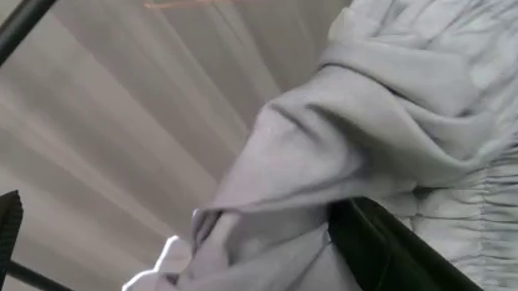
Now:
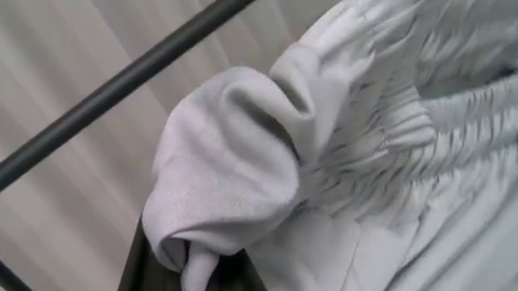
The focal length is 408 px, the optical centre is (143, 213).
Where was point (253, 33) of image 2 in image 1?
out of view
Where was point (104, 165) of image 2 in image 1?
[25, 102]
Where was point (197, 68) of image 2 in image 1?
out of view
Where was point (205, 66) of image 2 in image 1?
out of view
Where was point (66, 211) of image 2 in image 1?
out of view
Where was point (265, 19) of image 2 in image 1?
out of view
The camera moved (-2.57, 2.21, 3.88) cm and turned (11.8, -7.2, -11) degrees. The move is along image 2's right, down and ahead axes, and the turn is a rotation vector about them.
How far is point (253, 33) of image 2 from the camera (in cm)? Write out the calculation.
Same point in image 1: out of view, so can't triangulate
Estimated depth ≈ 106.2 cm
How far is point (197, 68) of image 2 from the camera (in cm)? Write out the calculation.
Same point in image 1: out of view, so can't triangulate
Estimated depth ≈ 105.8 cm
